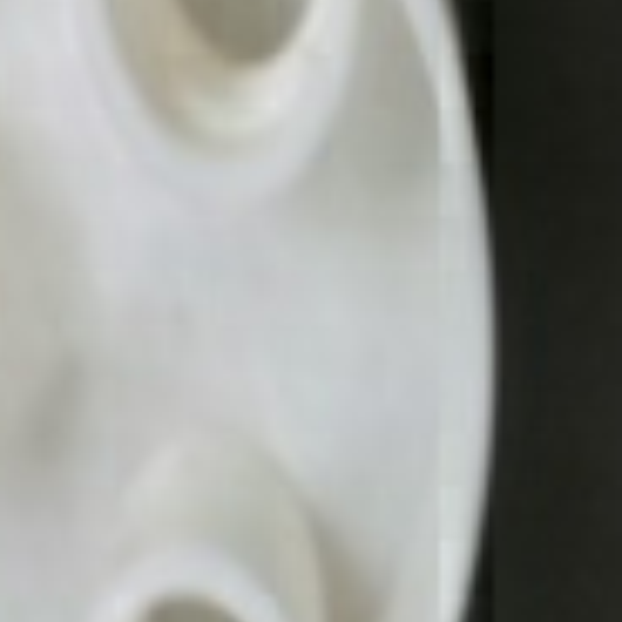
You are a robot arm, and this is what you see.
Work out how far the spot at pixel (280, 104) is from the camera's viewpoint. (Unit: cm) 12.7
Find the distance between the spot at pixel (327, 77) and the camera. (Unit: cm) 12.1
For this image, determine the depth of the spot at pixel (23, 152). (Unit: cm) 14.5
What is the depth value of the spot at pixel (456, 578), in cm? 13.0
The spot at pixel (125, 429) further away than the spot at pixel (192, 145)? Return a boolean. True
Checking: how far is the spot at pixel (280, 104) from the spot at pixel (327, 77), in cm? 0.8
